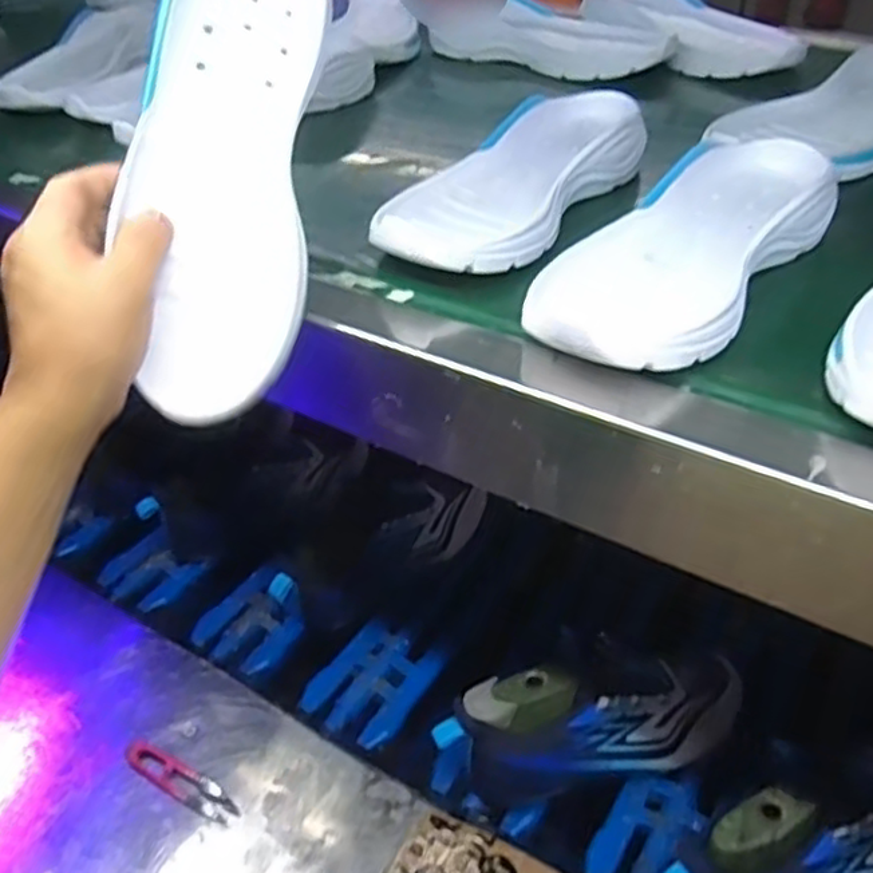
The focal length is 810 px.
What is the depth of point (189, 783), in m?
0.63
